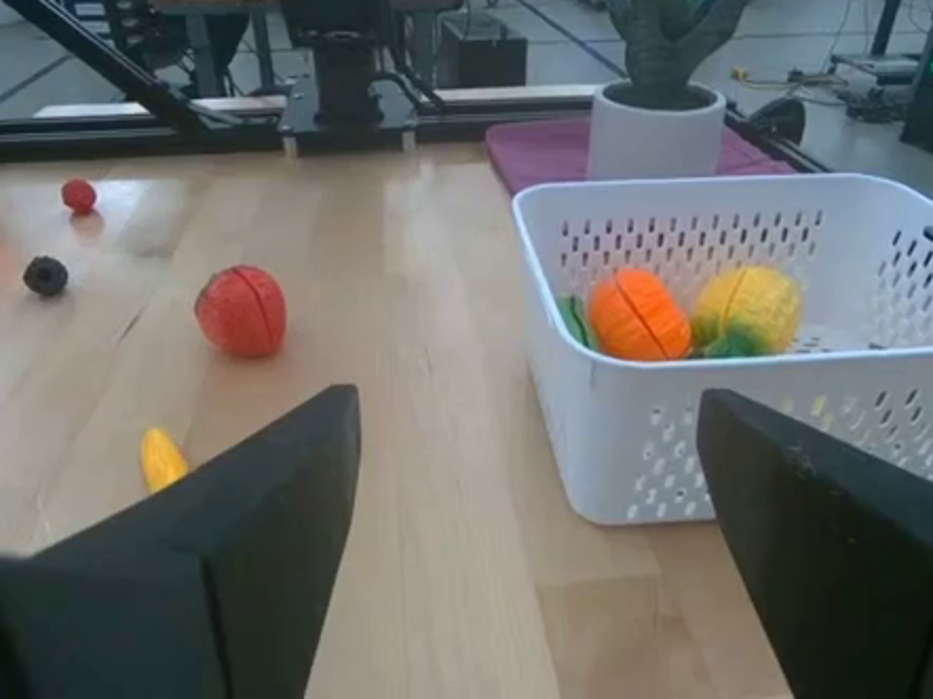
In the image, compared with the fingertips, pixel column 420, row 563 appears lower.
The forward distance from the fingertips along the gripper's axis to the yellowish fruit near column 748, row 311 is 20 cm.
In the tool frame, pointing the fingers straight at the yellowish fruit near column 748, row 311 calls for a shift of 12 cm to the right and 6 cm down.
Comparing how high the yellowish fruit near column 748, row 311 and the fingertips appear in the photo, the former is higher.
